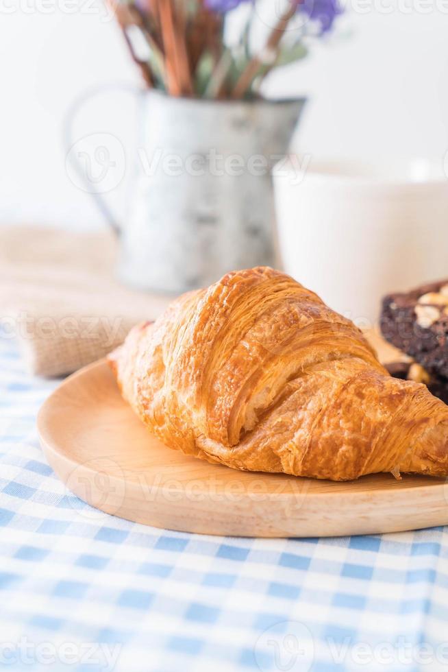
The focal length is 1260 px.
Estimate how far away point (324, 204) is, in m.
0.788
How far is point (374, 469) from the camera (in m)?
0.605
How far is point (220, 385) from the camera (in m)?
0.612
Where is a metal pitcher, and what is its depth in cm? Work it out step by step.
Location: (203, 189)
Edge pixels: (155, 290), (246, 101)
Span in pixels = sqrt((246 - 155)**2 + (290 - 101)**2) = 210 px
Real span ~ 14.2 cm
Depth = focal length * real span / span in pixels = 1260 * 14.2 / 210 = 85.2 cm
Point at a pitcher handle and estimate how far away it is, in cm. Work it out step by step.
Location: (71, 142)
Edge pixels: (90, 87), (116, 235)
Span in pixels = sqrt((116 - 90)**2 + (235 - 87)**2) = 150 px
Real span ~ 10.7 cm
Depth = focal length * real span / span in pixels = 1260 * 10.7 / 150 = 89.9 cm
